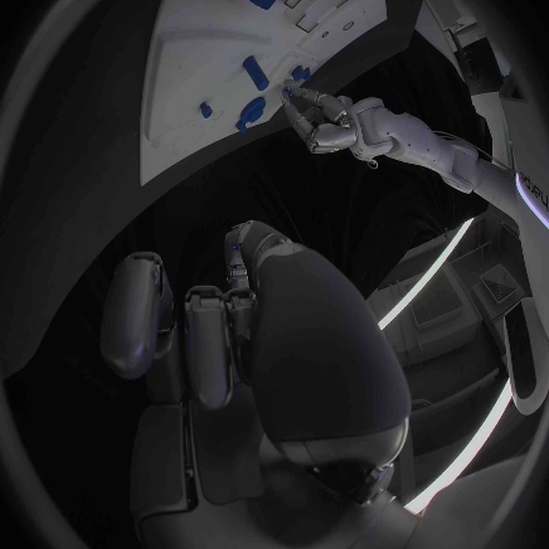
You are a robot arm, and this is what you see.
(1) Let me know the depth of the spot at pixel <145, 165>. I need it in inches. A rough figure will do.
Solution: 7
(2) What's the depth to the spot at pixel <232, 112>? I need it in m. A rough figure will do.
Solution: 0.26
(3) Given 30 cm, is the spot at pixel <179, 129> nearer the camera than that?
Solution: yes
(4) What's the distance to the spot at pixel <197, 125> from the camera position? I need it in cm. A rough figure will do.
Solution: 21
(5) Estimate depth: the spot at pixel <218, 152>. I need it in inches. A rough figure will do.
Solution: 17
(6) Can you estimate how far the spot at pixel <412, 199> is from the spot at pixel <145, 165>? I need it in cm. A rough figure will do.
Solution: 144
